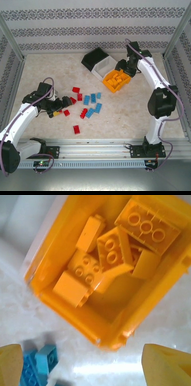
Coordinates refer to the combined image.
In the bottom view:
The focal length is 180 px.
horizontal and vertical gripper correction for the orange legos seen at (111,253)	right by 3 centimeters, up by 1 centimeter
left or right from the jaws to the orange bin seen at (56,235)	left
the orange bin seen at (56,235) forward offset from the gripper tips along the gripper's axis	11 centimeters
